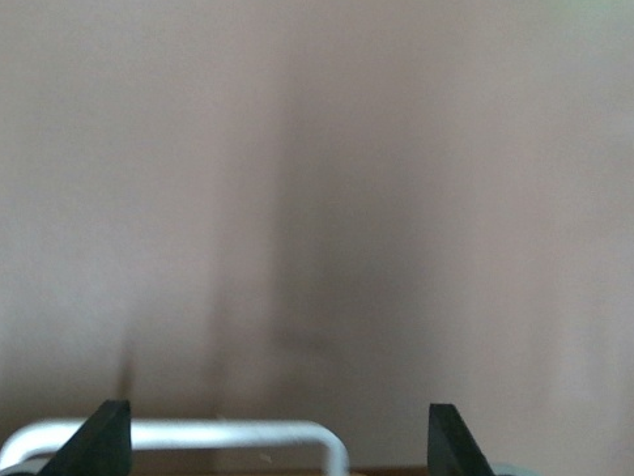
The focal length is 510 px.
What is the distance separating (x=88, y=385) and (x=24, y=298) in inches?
3.14

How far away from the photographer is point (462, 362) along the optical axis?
1.502ft

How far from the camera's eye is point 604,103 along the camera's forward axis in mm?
517

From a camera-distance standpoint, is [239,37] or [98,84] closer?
[98,84]

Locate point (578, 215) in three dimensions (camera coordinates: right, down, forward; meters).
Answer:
(0.259, -0.023, 0.500)

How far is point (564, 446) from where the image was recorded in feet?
1.57

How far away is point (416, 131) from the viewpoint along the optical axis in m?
0.46

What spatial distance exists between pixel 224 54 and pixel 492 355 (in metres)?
0.36

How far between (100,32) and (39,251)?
0.587 ft

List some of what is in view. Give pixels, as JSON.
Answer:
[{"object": "handle", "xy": [171, 436]}]

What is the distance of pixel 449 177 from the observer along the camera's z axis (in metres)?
0.47

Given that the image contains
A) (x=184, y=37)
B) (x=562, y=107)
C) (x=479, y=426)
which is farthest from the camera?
(x=562, y=107)

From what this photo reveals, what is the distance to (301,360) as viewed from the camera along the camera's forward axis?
42.1cm

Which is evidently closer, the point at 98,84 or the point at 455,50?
the point at 98,84

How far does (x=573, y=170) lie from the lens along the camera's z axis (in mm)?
503

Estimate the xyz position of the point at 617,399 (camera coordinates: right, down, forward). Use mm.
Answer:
(293, 157, 497)

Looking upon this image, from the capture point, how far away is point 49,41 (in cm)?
38.6

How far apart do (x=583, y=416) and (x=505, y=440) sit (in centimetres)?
8.7
